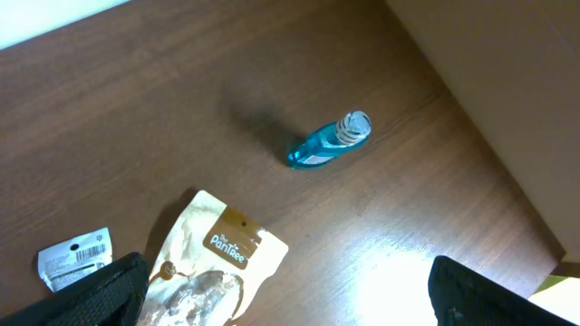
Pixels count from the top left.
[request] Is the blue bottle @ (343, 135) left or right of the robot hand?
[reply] right
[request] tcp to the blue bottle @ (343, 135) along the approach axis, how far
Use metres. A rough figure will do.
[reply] 0.24
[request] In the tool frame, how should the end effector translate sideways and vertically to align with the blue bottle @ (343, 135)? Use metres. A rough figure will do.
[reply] 0.06 to the right and 0.04 down
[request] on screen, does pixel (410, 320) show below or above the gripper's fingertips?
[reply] below
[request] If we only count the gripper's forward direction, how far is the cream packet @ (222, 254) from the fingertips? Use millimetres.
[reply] 231
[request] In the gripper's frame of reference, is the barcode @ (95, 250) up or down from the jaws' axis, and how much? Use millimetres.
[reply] 189 down
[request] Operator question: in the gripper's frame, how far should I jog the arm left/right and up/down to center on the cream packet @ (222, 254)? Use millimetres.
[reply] 88 to the left and 201 down
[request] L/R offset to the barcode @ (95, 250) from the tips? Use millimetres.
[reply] 249 to the left
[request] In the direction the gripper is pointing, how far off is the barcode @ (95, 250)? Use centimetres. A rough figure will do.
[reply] 22
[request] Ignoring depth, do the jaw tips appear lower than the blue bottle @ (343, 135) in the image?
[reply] yes
